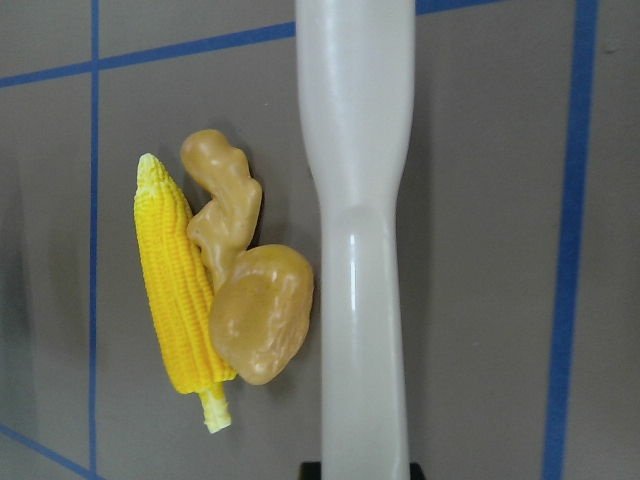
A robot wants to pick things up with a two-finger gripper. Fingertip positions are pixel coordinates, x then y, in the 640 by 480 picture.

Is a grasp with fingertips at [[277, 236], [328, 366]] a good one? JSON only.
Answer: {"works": false, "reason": "slips"}

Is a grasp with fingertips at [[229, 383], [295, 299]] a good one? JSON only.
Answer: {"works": false, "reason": "finger_hits_object"}

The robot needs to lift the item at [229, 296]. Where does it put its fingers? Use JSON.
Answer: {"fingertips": [[249, 247], [299, 372]]}

